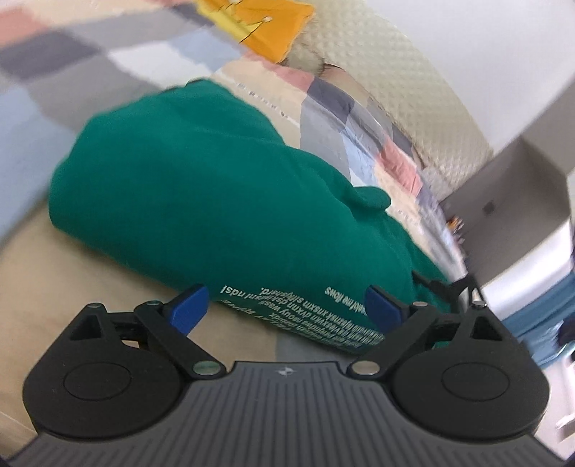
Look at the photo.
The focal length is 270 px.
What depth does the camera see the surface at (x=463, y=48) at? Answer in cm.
Roughly 93.3 cm.
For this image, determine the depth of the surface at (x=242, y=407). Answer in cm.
Approximately 4.8 cm.
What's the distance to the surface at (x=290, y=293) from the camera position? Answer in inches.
About 7.6 in.
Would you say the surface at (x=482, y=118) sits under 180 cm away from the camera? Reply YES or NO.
YES.
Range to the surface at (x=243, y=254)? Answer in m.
Maybe 0.176 m.
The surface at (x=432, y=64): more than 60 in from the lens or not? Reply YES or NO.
NO.
